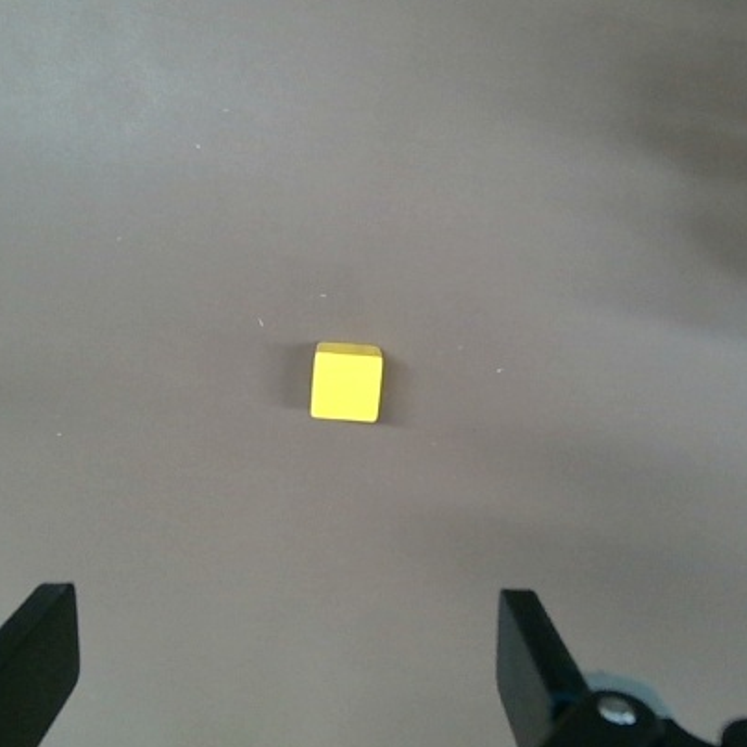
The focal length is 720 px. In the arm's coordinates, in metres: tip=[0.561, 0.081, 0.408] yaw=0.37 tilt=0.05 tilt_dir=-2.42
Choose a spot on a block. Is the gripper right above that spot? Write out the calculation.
Block: at (347, 369)
Going straight down, the gripper lands at: (346, 361)
Error right in the picture ~ 0.001 m
Error up in the picture ~ -0.006 m
Picture right, in the arm's axes = (cos(yaw), sin(yaw)) = (cos(0.37), sin(0.37)) = (0.932, 0.362)
Picture up, in the arm's axes = (-sin(yaw), cos(yaw)) = (-0.362, 0.932)
Move = error right * picture right + error up * picture up = 0.001 * (0.932, 0.362) + (-0.006) * (-0.362, 0.932) = (0.003, -0.005) m
Goal = tip + move = (0.561, 0.081) + (0.003, -0.005) = (0.564, 0.076) m
Length of the move = sqrt(0.003**2 + (-0.005)**2) = 0.006 m
Lined up (within 0.02 m)? 0.006 < 0.02, so yes
